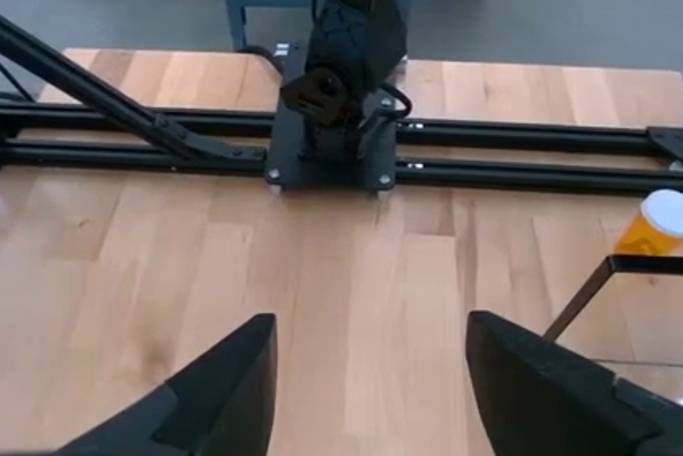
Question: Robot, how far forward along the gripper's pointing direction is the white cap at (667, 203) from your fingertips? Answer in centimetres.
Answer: around 31.6 centimeters

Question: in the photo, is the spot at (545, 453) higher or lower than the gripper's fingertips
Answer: lower

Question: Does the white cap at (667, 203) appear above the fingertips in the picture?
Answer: yes

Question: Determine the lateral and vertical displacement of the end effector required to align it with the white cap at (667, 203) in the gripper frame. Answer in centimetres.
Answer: right by 27.0 centimeters / down by 6.3 centimeters

